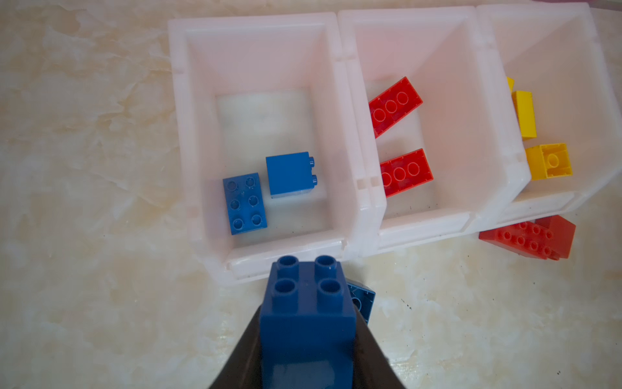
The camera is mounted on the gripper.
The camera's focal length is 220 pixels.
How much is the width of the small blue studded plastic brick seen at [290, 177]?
37 millimetres
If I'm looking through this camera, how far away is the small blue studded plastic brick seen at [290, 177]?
187 millimetres
